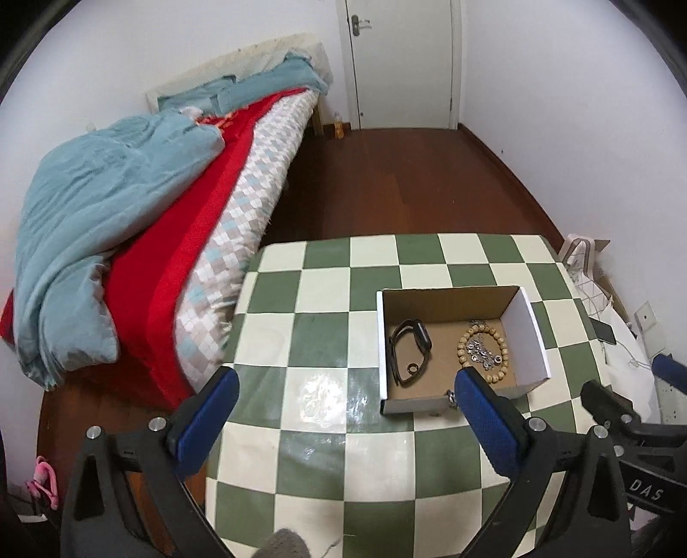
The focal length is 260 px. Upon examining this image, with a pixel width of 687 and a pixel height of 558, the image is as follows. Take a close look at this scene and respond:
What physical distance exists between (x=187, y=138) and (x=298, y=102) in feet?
2.60

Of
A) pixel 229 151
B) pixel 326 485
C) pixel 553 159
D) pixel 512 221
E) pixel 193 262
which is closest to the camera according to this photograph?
pixel 326 485

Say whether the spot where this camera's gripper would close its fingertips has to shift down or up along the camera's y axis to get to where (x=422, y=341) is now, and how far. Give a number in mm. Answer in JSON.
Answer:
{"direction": "down", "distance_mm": 23}

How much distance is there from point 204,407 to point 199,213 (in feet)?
1.72

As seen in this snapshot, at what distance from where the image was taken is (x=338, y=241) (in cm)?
44.5

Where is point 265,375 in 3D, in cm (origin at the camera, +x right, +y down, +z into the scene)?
(-10.2, 10.7, 31.2)

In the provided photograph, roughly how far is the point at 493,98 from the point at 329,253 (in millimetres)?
1721

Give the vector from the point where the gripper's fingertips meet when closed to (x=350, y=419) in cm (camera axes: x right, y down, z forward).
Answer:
(0.5, 10.9, 14.2)

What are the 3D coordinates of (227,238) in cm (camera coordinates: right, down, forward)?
(-23.0, -10.2, 47.2)

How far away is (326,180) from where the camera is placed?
142.5 centimetres

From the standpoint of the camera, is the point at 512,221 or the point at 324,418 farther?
the point at 512,221

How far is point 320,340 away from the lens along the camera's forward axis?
337mm

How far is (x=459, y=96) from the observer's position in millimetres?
1619

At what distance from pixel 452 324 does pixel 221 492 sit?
1.198 ft

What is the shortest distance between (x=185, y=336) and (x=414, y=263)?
371 mm

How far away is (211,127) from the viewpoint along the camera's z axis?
679 millimetres

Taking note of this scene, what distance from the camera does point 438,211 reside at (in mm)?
1169

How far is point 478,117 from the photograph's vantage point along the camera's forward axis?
1.49 m

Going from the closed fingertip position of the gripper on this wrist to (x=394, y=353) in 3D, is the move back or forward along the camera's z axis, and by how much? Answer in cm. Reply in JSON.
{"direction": "forward", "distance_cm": 17.5}

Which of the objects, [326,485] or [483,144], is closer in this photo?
[326,485]

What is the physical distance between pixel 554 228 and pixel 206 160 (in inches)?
57.00

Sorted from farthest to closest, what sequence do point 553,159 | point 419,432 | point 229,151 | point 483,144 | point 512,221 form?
point 483,144 > point 512,221 > point 553,159 > point 229,151 > point 419,432

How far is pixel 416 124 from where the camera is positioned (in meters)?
1.89

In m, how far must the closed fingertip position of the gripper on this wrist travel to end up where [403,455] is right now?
0.19

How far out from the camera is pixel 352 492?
0.723 ft

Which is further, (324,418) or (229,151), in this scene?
(229,151)

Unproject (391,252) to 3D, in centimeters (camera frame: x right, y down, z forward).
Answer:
(7.4, -6.3, 41.8)
